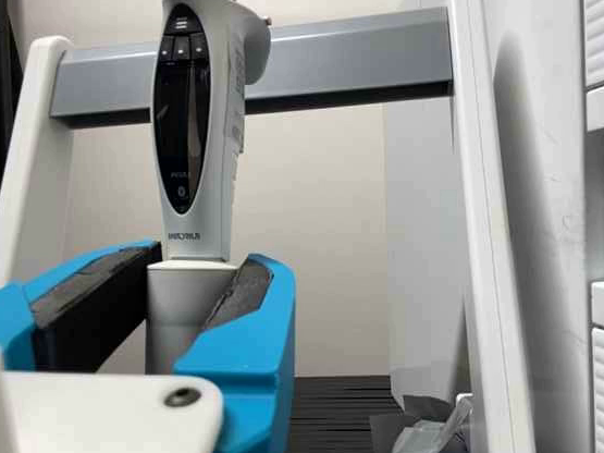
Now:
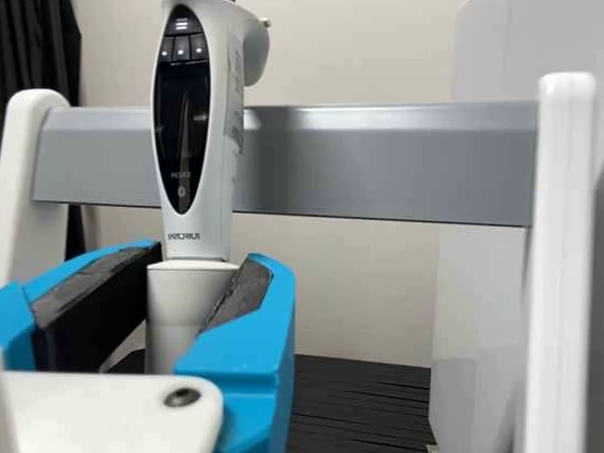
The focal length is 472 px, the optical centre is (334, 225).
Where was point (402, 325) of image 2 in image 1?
[359, 348]
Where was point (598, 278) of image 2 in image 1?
[506, 142]
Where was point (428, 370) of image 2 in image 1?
[388, 377]
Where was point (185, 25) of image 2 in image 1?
moved
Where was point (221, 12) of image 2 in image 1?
moved
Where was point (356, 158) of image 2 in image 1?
[323, 55]
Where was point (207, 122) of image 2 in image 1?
moved
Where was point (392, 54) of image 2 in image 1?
hidden
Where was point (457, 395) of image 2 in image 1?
[417, 340]
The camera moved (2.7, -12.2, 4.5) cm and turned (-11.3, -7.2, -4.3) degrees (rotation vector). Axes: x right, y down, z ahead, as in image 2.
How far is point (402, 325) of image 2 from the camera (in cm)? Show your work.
Match in image 1: (359, 348)
Lens distortion: small
Without the rotation = (359, 348) rotated by (11.3, 7.2, 4.3) degrees = (412, 257)
Disparity in y = 257 − 325 = -68 px
Pixels from centre = 257 − 225 = 32 px
Depth = (focal length × move down − pixels from centre × move ahead) / disparity = (472 × (-12.2) − 32 × 4.5) / (-68) = (-5758.4 − 144) / (-68) = -5902.4 / (-68) = 86.8 cm
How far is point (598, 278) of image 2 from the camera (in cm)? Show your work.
Match in image 1: (506, 142)
Lens distortion: small
Without the rotation = (506, 142) rotated by (11.3, 7.2, 4.3) degrees = (599, 50)
Disparity in y = 50 − 278 = -228 px
Pixels from centre = 50 − 225 = -175 px
Depth = (focal length × move down − pixels from centre × move ahead) / disparity = (472 × (-12.2) − (-175) × 4.5) / (-228) = (-5758.4 − (-787.5)) / (-228) = -4970.9 / (-228) = 21.8 cm
